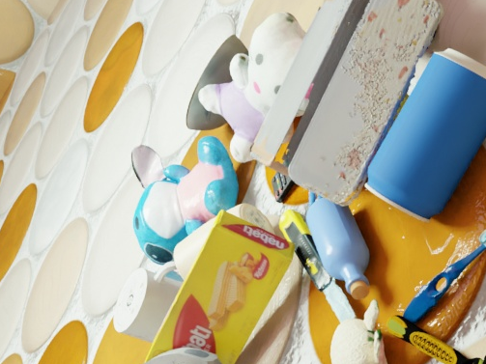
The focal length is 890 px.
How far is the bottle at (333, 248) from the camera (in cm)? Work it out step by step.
Edge pixels: (318, 197), (363, 298)
Actual size parallel to the image plane ≈ 11.1 cm
Size in the image = sqrt((363 - 318)^2 + (298 - 197)^2) = 111 px
Distance = focal length * actual size / size in the image = 890 * 11.1 / 111 = 89.0 cm
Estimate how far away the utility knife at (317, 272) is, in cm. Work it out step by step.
Edge pixels: (285, 212), (345, 320)
Actual size parallel to the image plane ≈ 13.2 cm
Size in the image = sqrt((345 - 285)^2 + (320 - 212)^2) = 124 px
Distance = focal length * actual size / size in the image = 890 * 13.2 / 124 = 94.7 cm
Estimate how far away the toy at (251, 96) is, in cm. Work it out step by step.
Edge pixels: (292, 15), (234, 161)
Actual size parallel to the image plane ≈ 20.0 cm
Size in the image = sqrt((292 - 234)^2 + (161 - 15)^2) = 157 px
Distance = focal length * actual size / size in the image = 890 * 20.0 / 157 = 113.4 cm
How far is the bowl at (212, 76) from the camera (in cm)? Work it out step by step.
Edge pixels: (231, 34), (203, 130)
Actual size parallel to the image plane ≈ 14.3 cm
Size in the image = sqrt((231 - 203)^2 + (130 - 34)^2) = 100 px
Distance = focal length * actual size / size in the image = 890 * 14.3 / 100 = 127.3 cm
